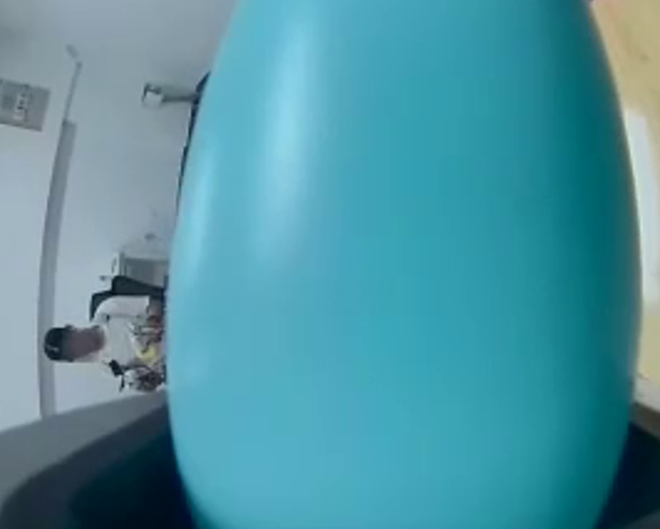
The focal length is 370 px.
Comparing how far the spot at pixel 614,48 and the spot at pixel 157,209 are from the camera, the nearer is the spot at pixel 614,48.
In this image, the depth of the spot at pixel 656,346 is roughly 35 cm.
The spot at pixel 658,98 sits 32 cm from the camera.
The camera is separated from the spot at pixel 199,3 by 284 cm.
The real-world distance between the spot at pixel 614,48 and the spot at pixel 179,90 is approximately 512 cm.
